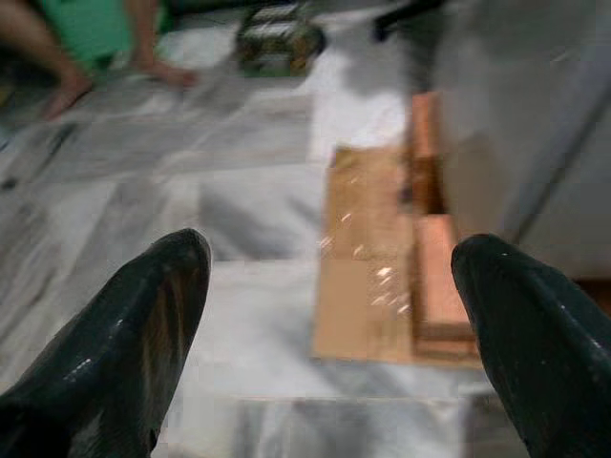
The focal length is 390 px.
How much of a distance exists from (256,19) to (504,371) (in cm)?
130.1

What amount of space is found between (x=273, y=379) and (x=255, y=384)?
0.120ft

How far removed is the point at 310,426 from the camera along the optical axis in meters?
0.695

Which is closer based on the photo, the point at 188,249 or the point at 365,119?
the point at 188,249

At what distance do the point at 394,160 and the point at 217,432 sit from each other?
717mm

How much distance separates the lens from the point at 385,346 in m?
0.743

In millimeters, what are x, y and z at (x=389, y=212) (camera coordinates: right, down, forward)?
(196, -31, 897)

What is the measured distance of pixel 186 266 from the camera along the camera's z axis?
8.3cm

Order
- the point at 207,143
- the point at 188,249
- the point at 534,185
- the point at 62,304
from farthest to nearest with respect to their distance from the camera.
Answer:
1. the point at 207,143
2. the point at 62,304
3. the point at 534,185
4. the point at 188,249

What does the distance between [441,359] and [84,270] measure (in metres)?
0.838

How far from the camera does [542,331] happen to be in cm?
6.6

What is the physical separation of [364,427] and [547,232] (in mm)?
454

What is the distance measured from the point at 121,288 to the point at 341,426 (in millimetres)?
714

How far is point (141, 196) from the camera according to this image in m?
1.053

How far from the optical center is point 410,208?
89.2cm

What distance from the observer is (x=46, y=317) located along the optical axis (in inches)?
35.32

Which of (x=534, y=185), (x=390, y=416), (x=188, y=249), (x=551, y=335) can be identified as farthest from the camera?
(x=390, y=416)

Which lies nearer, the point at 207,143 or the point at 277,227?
the point at 277,227

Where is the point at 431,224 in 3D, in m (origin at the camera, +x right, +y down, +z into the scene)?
(0.217, -0.002, 0.666)

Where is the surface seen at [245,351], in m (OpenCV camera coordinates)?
(-0.120, 0.255, 0.786)

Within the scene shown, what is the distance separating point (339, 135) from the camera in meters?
1.056

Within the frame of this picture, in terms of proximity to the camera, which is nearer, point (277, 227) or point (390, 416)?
point (390, 416)

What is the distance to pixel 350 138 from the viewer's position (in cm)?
104.2
